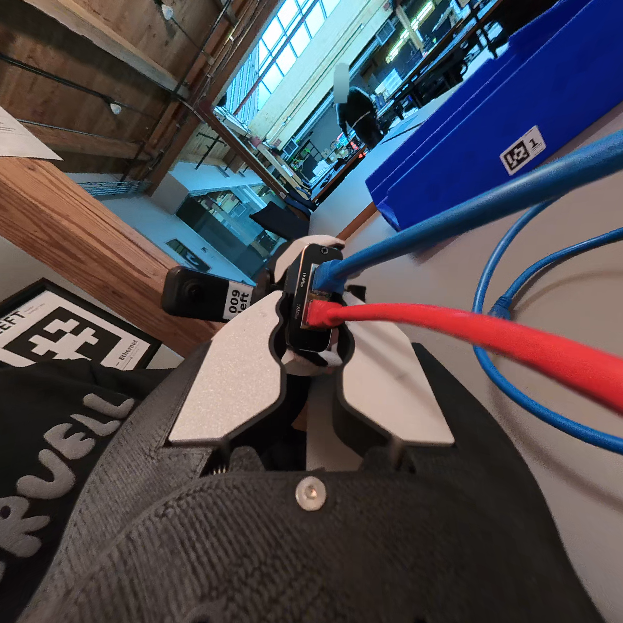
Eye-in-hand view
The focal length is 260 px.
Which of the blue bin seen at (472, 135) and pixel (26, 57) is at the greater distance from the camera?
Pixel (26, 57).
What depth does the camera see pixel (601, 51) at, in inches?
9.8 in.
What's the distance from my viewpoint to pixel (281, 212), in inches?
60.2 in.
Estimate how far the blue bin seen at (472, 135) lies from pixel (281, 212) in the physical scene. (Unit: inches)
53.1 in.
Less than 300 in between the lens and pixel (308, 207)? Answer yes or no.
Yes.
What is the distance between the camera and pixel (572, 217), in inches?
8.8 in.
what is distance between pixel (421, 189) and pixel (572, 217)
(Unit: inches)
5.7 in.
What is the direct line distance between pixel (308, 207) and pixel (601, 51), in inches?
115.7 in.
